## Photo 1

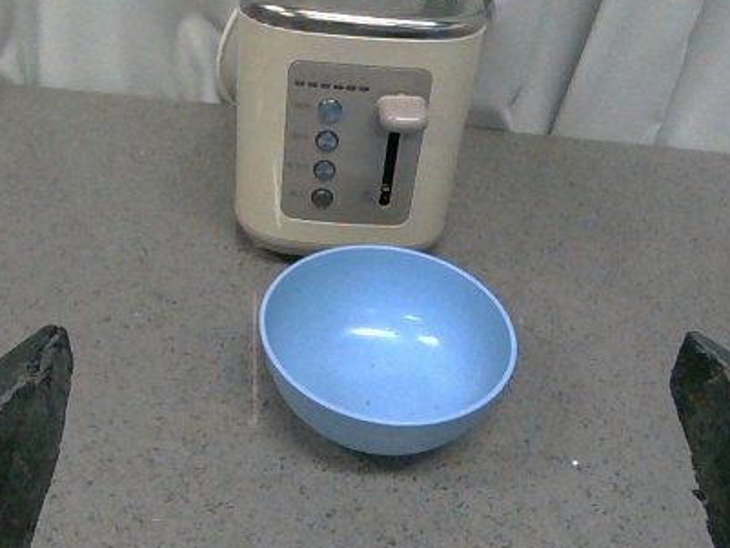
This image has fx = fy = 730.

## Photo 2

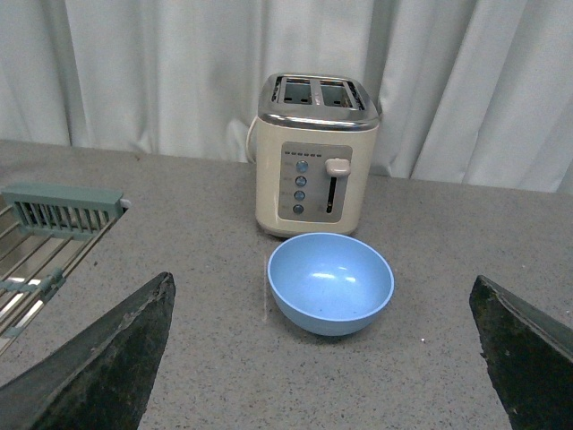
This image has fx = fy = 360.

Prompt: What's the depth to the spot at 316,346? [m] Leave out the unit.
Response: 0.366

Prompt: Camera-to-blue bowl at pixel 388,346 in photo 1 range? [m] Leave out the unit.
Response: 0.446

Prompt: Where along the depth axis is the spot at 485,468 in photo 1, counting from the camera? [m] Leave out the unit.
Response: 0.389

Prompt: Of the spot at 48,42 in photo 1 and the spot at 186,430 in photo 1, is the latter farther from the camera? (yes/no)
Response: No.

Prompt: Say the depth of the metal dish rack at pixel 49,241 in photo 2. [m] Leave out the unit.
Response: 0.597

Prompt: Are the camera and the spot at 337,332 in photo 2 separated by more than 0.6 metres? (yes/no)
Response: No.

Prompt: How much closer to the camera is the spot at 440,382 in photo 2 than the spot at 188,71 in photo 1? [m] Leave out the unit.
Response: 0.355

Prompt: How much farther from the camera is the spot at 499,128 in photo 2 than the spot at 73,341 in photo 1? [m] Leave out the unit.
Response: 0.212

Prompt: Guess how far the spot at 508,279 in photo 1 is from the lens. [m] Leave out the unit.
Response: 0.526

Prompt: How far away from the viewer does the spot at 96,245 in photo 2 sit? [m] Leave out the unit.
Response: 0.488

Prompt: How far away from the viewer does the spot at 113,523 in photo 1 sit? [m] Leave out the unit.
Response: 0.335

